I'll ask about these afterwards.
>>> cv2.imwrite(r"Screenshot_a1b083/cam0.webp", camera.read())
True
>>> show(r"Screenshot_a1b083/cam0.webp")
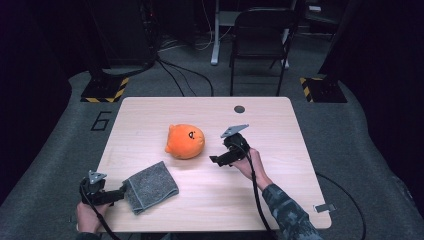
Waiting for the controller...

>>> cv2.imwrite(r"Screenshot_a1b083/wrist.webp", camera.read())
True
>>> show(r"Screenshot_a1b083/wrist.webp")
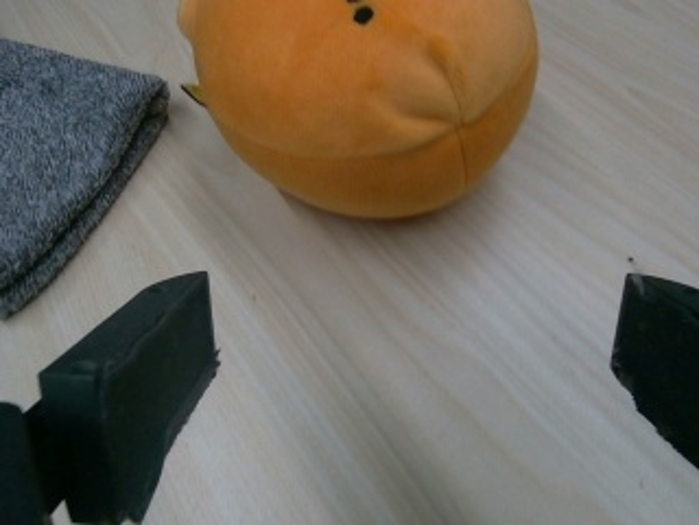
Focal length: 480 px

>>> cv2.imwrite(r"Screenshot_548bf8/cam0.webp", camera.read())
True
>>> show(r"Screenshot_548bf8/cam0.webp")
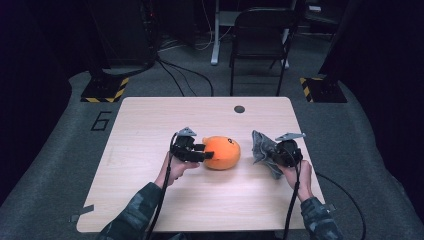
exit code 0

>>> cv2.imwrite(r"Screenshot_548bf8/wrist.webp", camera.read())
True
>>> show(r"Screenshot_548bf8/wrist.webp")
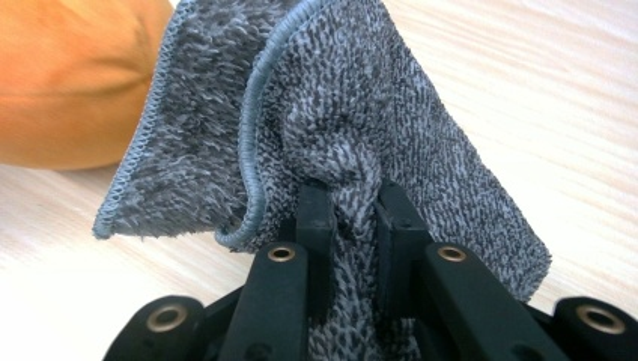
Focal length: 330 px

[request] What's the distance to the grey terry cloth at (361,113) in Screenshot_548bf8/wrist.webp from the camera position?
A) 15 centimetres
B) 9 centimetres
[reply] B
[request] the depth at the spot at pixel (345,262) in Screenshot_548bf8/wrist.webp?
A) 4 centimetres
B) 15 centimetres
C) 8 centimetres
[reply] C
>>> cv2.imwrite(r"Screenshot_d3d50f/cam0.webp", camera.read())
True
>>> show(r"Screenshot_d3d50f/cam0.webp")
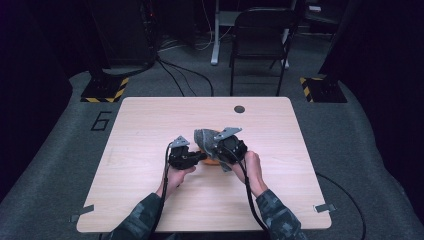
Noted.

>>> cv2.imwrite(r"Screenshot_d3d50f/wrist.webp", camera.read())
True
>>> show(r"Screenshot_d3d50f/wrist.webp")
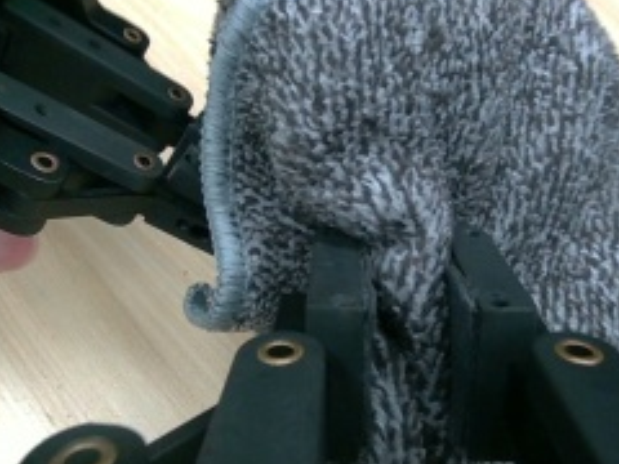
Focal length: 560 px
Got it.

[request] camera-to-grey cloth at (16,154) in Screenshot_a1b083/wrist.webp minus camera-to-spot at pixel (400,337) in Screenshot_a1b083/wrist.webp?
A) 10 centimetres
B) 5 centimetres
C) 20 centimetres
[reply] B
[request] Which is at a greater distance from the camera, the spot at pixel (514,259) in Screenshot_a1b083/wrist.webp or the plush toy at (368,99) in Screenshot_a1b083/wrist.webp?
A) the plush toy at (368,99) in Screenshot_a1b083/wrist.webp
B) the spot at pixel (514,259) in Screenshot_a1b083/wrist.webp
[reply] B
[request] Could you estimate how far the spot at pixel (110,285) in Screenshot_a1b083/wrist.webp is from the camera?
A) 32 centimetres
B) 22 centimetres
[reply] B
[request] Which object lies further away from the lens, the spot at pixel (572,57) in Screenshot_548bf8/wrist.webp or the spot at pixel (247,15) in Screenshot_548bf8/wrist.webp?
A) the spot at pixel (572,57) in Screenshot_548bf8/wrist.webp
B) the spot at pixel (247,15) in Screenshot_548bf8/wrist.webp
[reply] A
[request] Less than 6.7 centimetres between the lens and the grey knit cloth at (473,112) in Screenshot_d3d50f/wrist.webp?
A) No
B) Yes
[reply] A
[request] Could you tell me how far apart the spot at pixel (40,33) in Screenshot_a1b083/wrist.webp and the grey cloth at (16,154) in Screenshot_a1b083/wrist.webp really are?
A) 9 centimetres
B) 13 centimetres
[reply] B
